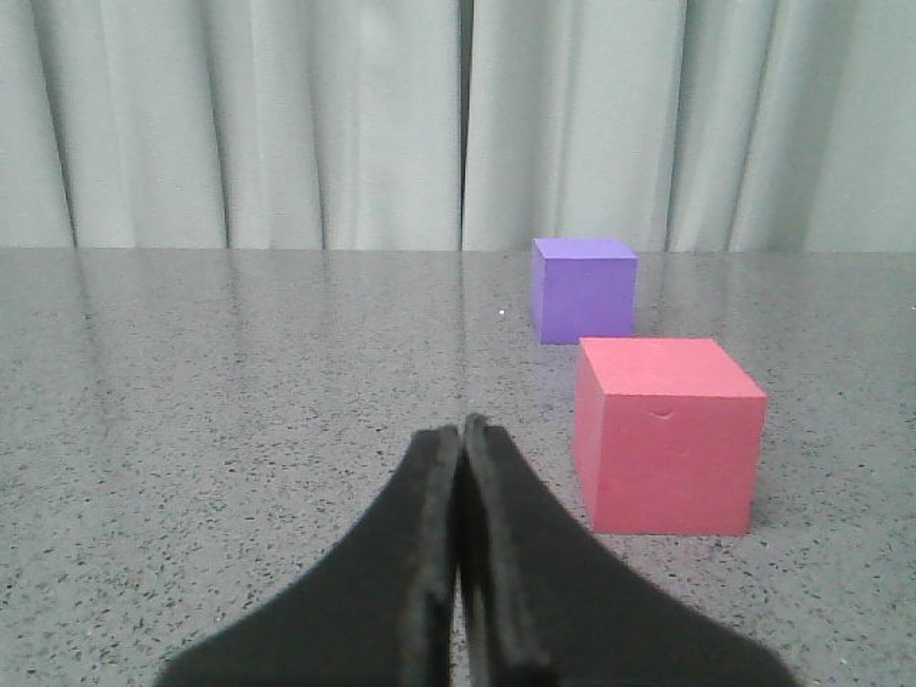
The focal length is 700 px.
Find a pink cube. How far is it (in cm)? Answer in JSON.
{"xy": [669, 411], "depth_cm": 25.7}
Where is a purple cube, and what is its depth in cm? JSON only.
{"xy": [583, 278], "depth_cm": 45.5}
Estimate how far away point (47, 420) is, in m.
0.36
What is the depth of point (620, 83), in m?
0.66
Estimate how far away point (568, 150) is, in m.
0.69
